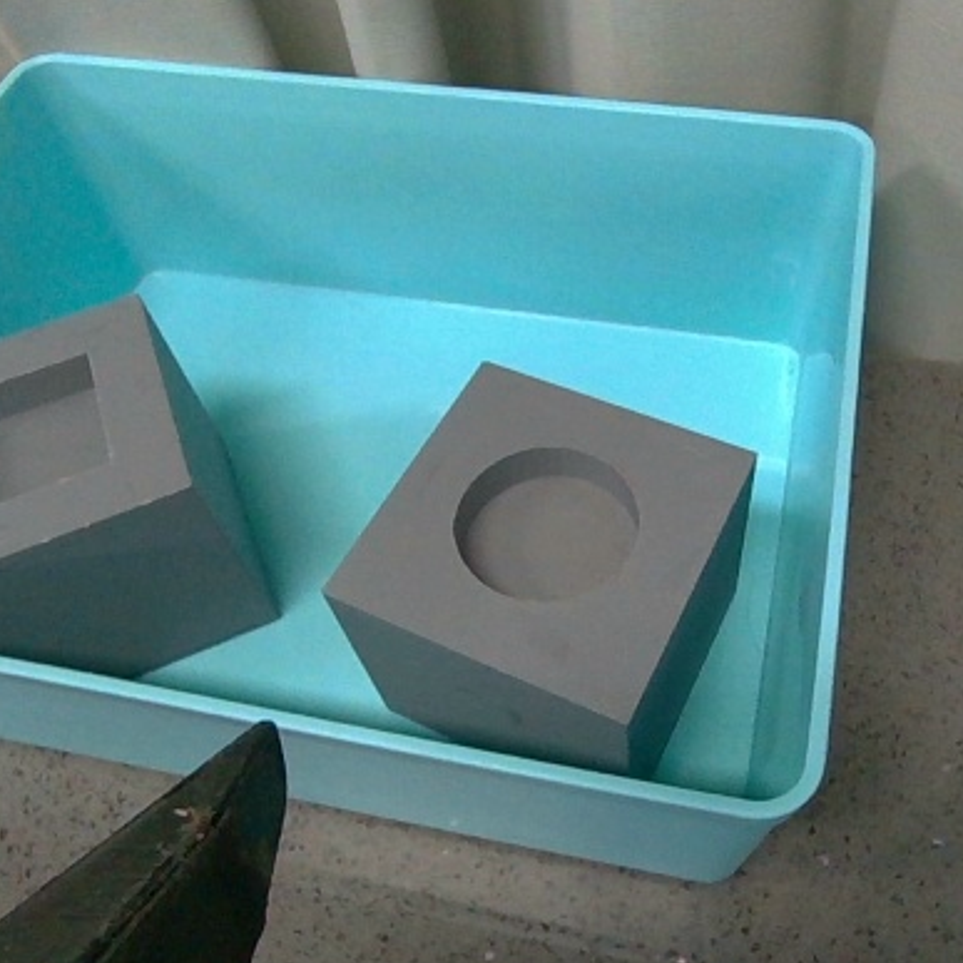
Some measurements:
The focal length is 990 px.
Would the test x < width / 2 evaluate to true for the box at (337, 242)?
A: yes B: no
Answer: A
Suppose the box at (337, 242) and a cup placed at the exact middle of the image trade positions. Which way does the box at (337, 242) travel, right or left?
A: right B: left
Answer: A
